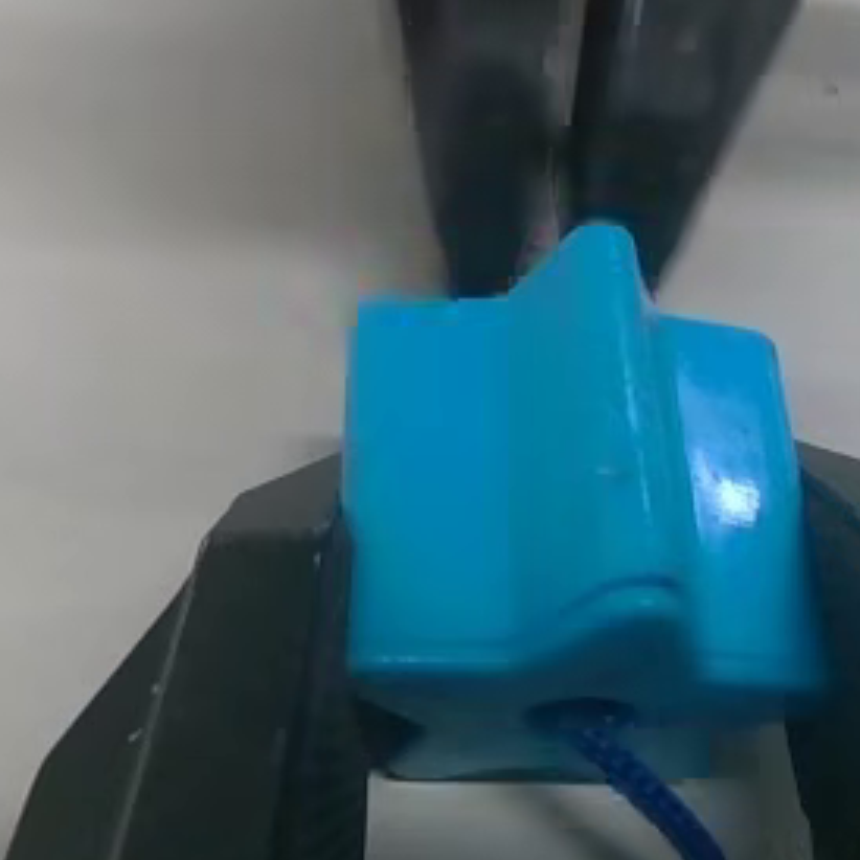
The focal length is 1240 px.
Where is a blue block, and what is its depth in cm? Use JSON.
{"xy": [572, 478], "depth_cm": 7.8}
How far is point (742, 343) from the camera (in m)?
0.09
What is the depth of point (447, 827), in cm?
8.9
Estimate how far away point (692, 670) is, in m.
0.07
